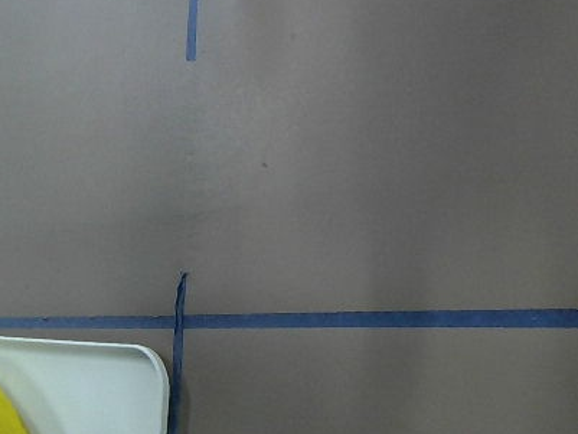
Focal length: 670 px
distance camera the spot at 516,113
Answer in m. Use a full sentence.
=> Looking through the camera, the spot at 516,113 is about 0.371 m away.
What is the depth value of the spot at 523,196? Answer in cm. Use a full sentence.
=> The spot at 523,196 appears at a camera distance of 36.1 cm.
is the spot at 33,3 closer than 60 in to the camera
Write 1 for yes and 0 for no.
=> 1
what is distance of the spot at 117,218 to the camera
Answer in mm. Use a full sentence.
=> From where the picture was taken, the spot at 117,218 is about 566 mm away.
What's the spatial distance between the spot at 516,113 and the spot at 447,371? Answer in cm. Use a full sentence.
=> Measured point to point, the spot at 516,113 and the spot at 447,371 are 15.2 cm apart.
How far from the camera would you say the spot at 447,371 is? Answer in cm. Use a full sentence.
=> Along the camera's viewing axis, the spot at 447,371 is 37.0 cm out.
